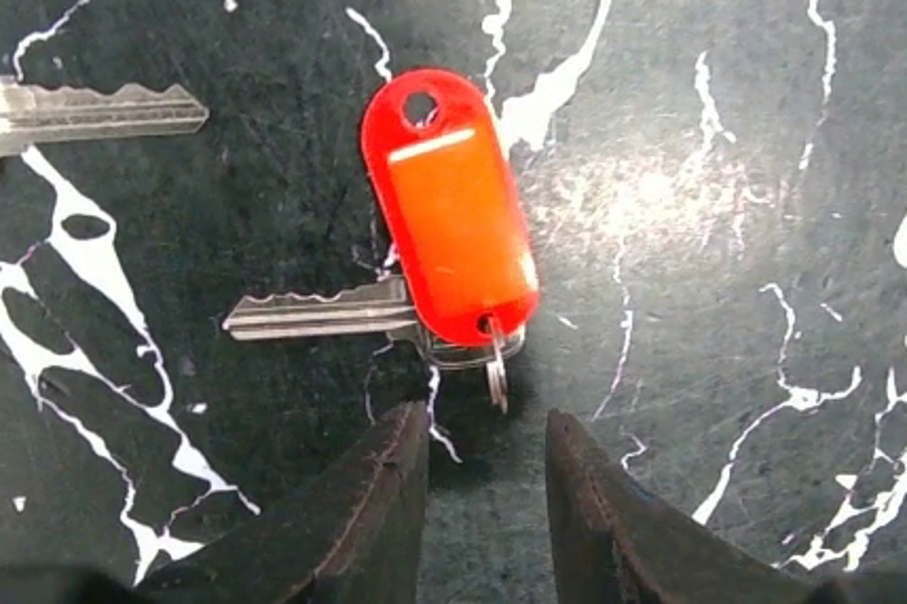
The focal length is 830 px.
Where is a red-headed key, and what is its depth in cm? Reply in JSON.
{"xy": [440, 174], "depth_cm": 13.6}
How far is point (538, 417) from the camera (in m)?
0.16
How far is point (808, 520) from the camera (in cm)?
18.5
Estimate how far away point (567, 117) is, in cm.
14.1
